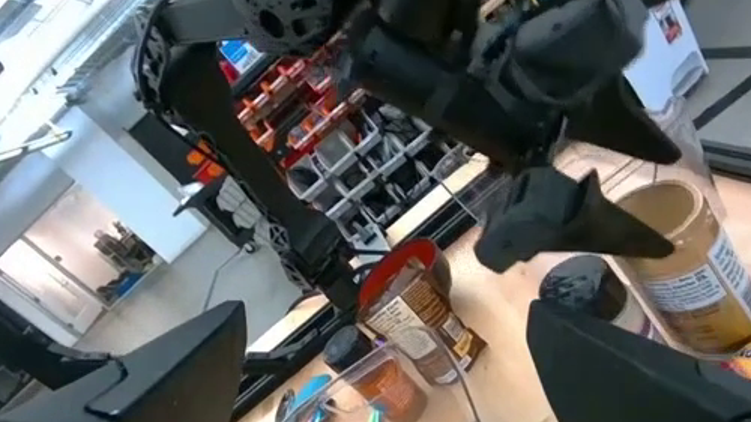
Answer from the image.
Q: Should the hand be moved left or right to match up with the white label at (721, 254)?
A: Right
Q: Give me the fingertip distance to the black lid at (347, 347).
A: About 338 millimeters
Q: How far in front of the tool tip does the white label at (721, 254) sit along the gripper's pointing direction, ignoring sideways offset?
A: About 155 millimeters
